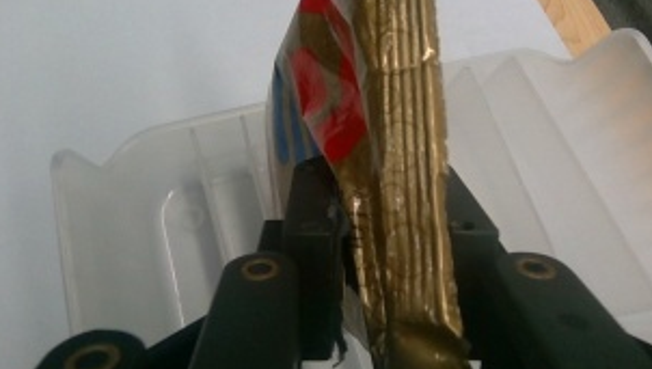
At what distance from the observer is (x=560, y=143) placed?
0.226 metres

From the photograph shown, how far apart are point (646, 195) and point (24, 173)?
11.92 inches

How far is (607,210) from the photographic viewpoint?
0.219m

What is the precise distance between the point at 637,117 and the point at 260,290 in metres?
0.204

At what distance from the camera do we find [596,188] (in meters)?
0.221

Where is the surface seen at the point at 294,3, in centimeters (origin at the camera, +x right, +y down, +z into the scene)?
(-2.0, -11.7, 29.8)

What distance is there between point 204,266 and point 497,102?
170 mm

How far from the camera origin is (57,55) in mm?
269

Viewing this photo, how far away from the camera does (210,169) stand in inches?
9.08

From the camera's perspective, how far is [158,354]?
0.213 ft

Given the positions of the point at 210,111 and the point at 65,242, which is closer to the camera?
the point at 65,242

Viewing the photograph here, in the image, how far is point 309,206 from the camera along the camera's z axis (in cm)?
8.5

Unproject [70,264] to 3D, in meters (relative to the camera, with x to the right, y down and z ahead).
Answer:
(-0.078, 0.024, 0.143)

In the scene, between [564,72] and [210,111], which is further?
[210,111]

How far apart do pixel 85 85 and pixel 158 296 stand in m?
0.128

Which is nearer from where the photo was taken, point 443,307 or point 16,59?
point 443,307

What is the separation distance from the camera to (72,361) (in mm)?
59

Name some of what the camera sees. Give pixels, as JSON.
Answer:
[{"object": "gold foil packet", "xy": [391, 145]}]
